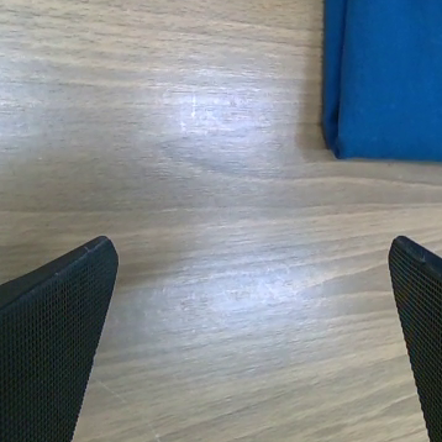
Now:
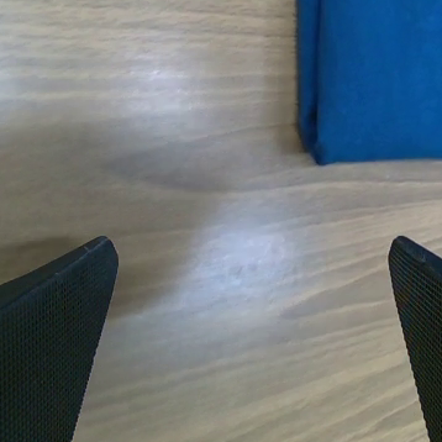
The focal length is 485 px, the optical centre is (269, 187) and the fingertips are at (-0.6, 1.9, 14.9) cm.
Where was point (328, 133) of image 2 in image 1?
[347, 130]
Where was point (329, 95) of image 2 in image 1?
[348, 96]
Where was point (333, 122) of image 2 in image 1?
[352, 120]
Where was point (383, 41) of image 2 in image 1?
[399, 53]
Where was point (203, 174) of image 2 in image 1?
[236, 161]
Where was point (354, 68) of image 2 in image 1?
[373, 75]
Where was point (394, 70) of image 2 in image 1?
[408, 79]
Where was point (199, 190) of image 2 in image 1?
[231, 175]
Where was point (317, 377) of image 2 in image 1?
[330, 356]
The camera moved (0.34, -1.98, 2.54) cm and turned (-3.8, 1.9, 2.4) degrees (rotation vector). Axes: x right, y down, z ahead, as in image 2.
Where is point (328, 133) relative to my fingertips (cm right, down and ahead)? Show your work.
Match in image 1: (347, 130)
Lens distortion: small
With the camera's turn undone = (347, 130) rotated by (3.8, -1.9, -2.4) degrees = (328, 95)
Shift in y = 95 - 133 = -38 px
Pixels from centre = 95 - 187 = -92 px
Depth = (focal length * move down - pixels from centre * move ahead) / shift = (485 * (-1.98) - (-92) * 2.54) / (-38) = (-960.3 - (-233.68)) / (-38) = -726.62 / (-38) = 19.1 cm
Right of the camera = (x - centre x) * depth / focal length = (328 - 269) * 19.1 / 485 = 2.3 cm
Down from the camera = (y - centre y) * depth / focal length = (133 - 187) * 19.1 / 485 = -2.1 cm
Offset = (right, down, depth) - fingertips = (2.3, -2.1, 19.1) - (-0.6, 1.9, 14.9) = (2.9, -4.0, 4.2) cm
If I closed now, would that point be between the fingertips? no
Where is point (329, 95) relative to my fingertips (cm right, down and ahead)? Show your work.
Match in image 1: (348, 96)
Lens distortion: small
With the camera's turn undone = (348, 96) rotated by (3.8, -1.9, -2.4) degrees = (328, 60)
Shift in y = 60 - 95 = -35 px
Pixels from centre = 60 - 187 = -127 px
Depth = (focal length * move down - pixels from centre * move ahead) / shift = (485 * (-1.98) - (-127) * 2.54) / (-35) = (-960.3 - (-322.58)) / (-35) = -637.72 / (-35) = 18.2 cm
Right of the camera = (x - centre x) * depth / focal length = (329 - 269) * 18.2 / 485 = 2.3 cm
Down from the camera = (y - centre y) * depth / focal length = (95 - 187) * 18.2 / 485 = -3.5 cm
Offset = (right, down, depth) - fingertips = (2.3, -3.5, 18.2) - (-0.6, 1.9, 14.9) = (2.9, -5.4, 3.3) cm
If I closed now, would that point be between the fingertips? no
